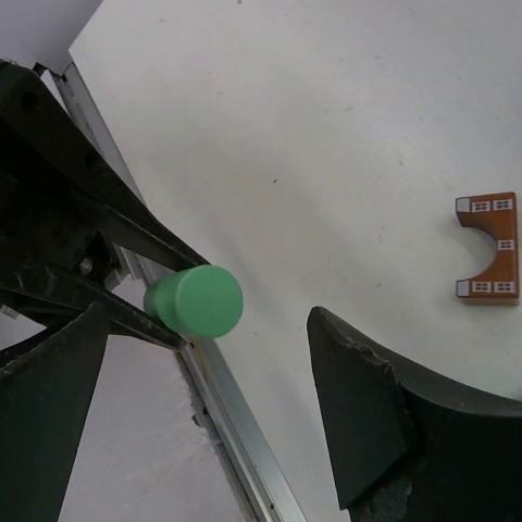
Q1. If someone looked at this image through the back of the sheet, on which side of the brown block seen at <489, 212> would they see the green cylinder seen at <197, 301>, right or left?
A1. right

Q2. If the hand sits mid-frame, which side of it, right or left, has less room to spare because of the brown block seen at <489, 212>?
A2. right

